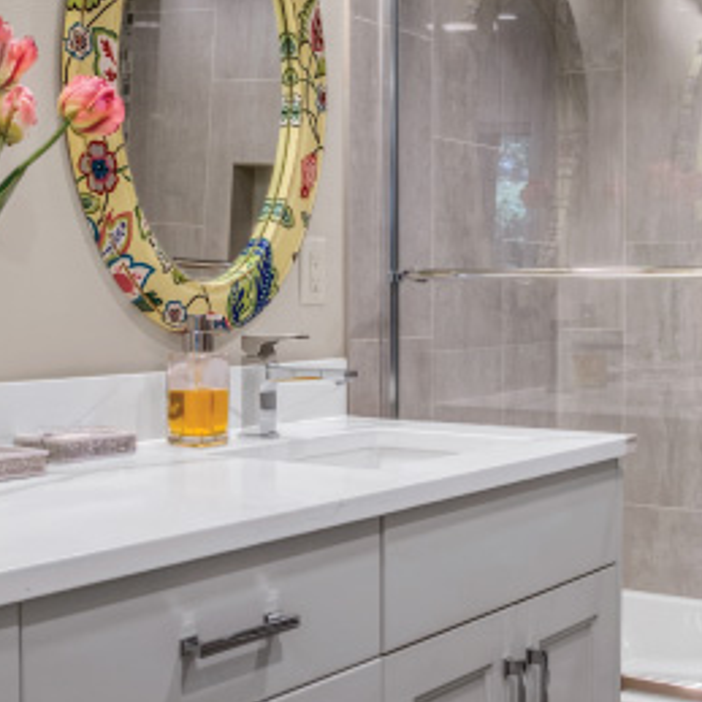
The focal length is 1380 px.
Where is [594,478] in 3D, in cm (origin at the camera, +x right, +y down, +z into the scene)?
(35, 18, 204)

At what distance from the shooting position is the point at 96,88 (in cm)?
185

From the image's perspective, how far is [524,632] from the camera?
1.85 metres

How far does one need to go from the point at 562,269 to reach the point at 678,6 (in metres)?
0.55

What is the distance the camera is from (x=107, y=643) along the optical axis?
1.18 meters

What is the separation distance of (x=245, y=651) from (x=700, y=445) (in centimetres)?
162

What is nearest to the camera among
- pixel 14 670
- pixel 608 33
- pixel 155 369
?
pixel 14 670

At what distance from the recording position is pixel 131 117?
6.80 feet

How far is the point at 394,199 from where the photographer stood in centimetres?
270

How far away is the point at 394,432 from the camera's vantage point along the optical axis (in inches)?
90.9

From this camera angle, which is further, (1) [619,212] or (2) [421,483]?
(1) [619,212]

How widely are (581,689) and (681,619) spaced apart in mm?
889

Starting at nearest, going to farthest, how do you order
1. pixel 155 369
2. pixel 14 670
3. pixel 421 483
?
pixel 14 670 → pixel 421 483 → pixel 155 369

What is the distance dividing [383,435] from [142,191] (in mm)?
566

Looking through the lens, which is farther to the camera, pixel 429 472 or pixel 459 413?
pixel 459 413

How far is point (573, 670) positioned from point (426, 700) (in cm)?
39

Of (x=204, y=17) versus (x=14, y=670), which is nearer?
(x=14, y=670)

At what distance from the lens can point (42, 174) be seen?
1936mm

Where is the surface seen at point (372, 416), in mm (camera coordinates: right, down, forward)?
(40, 123, 2634)

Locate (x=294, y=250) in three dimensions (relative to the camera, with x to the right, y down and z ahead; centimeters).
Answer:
(-10, -18, 242)

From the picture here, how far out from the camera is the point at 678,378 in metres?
2.75

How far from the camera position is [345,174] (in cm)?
258

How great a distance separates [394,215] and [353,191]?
137mm
